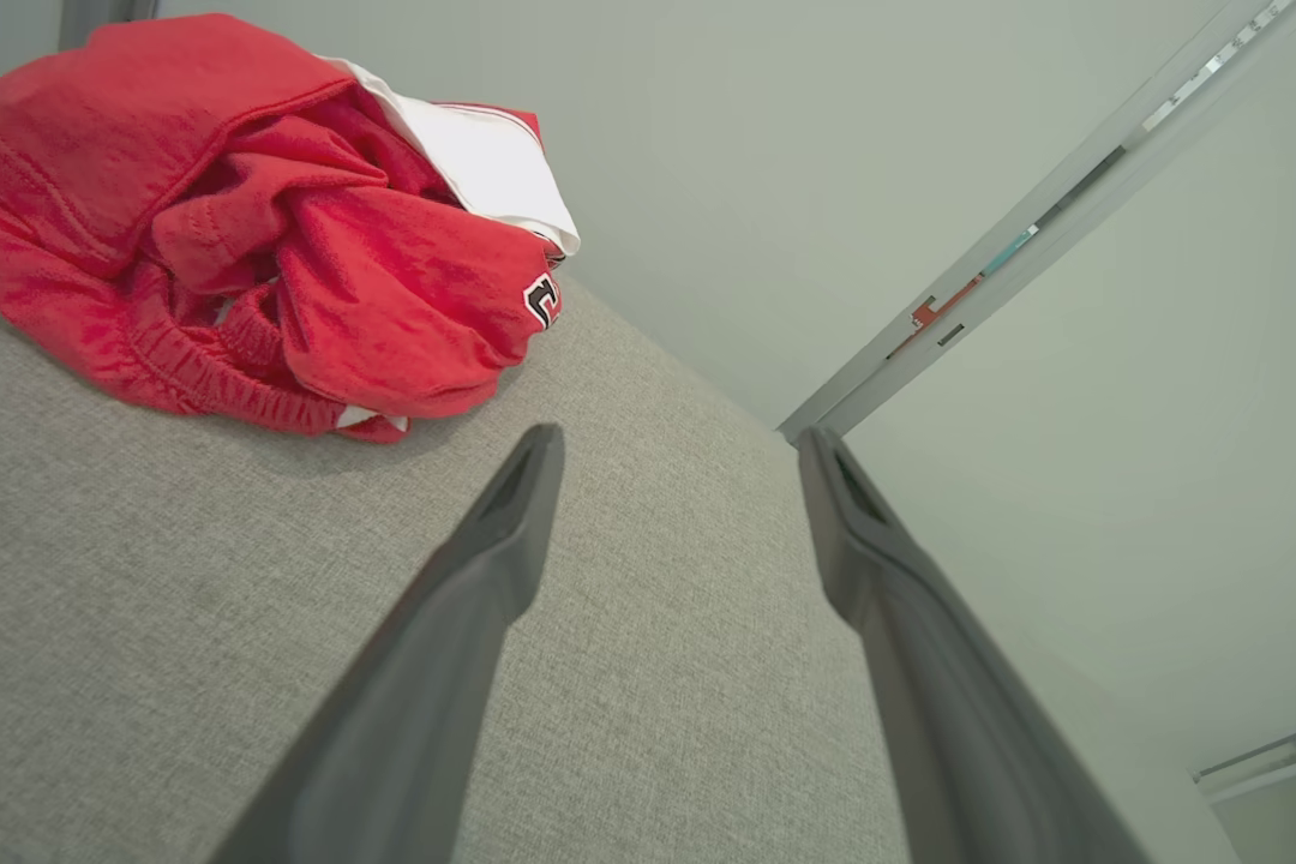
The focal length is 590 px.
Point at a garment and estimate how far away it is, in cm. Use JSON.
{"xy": [199, 196], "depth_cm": 18.6}
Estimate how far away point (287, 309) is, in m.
0.190
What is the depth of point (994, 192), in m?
0.623
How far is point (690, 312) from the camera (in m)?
0.746
